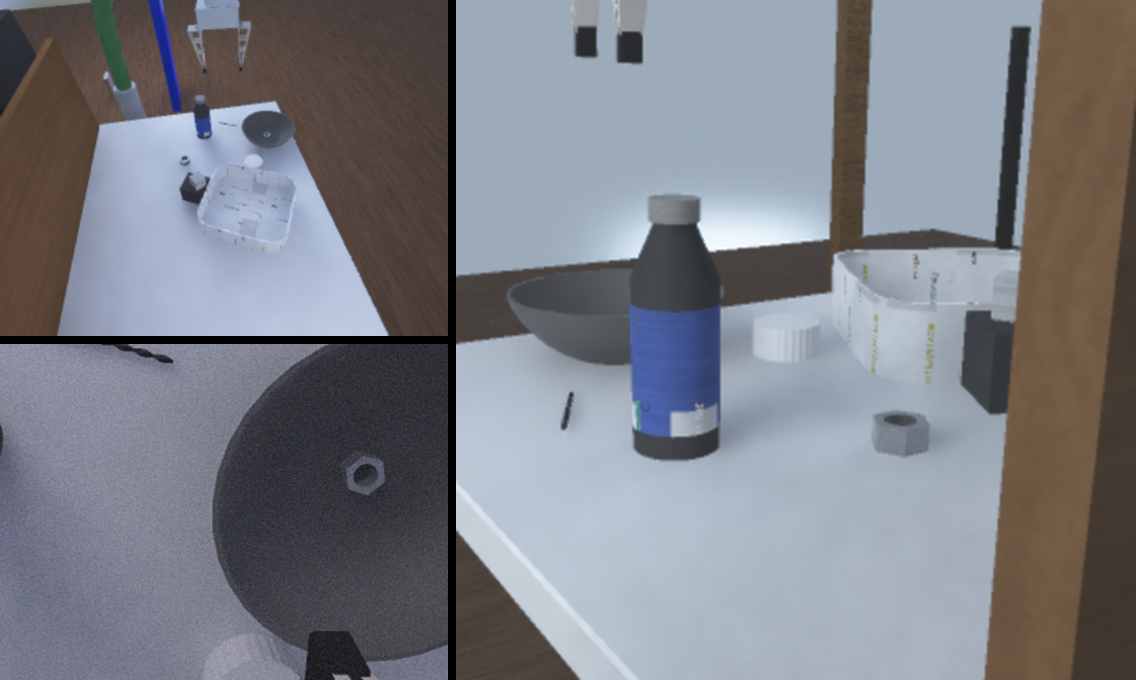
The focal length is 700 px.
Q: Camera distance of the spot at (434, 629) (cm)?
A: About 38.1 cm
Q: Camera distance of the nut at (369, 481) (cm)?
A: About 38.0 cm
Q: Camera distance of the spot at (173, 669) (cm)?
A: About 41.7 cm
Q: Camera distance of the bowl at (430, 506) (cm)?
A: About 39.6 cm
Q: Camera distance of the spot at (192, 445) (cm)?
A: About 36.6 cm
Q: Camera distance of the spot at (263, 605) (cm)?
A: About 36.0 cm
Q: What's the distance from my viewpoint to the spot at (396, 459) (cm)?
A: About 38.4 cm
